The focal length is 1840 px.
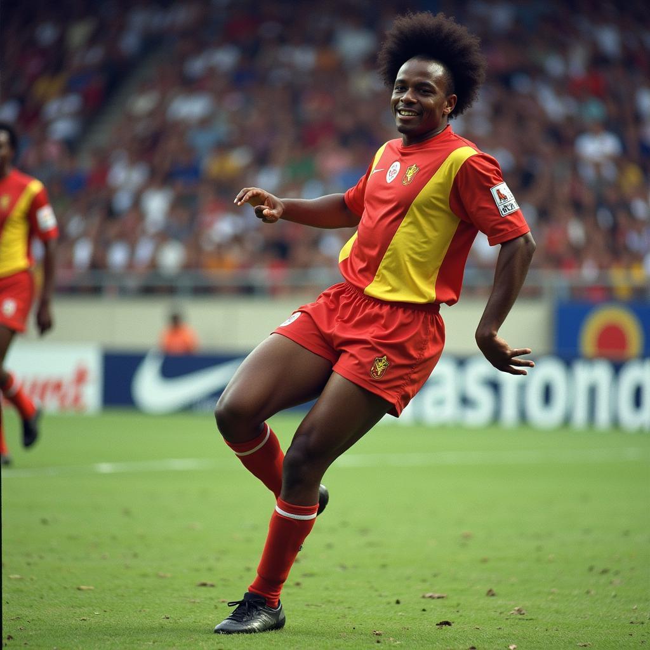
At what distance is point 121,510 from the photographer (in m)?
12.8

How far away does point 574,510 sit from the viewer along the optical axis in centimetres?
1362

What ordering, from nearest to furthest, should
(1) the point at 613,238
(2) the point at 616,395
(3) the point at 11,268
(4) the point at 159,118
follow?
(3) the point at 11,268
(2) the point at 616,395
(1) the point at 613,238
(4) the point at 159,118

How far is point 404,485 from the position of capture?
1591cm

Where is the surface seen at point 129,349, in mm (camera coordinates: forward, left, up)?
(29067, 3079, -386)

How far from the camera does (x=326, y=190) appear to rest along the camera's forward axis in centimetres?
3277

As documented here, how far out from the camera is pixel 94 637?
6.66 m

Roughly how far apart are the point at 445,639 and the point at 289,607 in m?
1.28

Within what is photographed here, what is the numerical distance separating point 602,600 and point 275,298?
75.4 ft

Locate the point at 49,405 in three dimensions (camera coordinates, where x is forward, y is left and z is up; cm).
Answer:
(2853, 427, -125)

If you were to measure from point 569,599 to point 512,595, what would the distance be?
280mm

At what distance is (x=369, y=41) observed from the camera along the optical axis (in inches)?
1460

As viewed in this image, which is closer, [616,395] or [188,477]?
[188,477]

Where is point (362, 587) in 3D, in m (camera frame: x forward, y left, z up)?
(8.74, -0.18, -1.25)

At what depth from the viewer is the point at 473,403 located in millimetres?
26372

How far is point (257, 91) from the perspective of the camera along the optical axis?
37191 mm

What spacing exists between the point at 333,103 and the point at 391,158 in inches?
1109

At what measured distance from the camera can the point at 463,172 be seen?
23.7ft

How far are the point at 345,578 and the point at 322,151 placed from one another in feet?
83.4

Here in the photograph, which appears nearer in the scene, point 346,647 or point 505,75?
point 346,647

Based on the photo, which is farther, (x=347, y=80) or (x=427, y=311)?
(x=347, y=80)

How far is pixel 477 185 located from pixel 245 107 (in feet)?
98.0

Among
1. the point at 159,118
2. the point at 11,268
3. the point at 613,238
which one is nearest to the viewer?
the point at 11,268
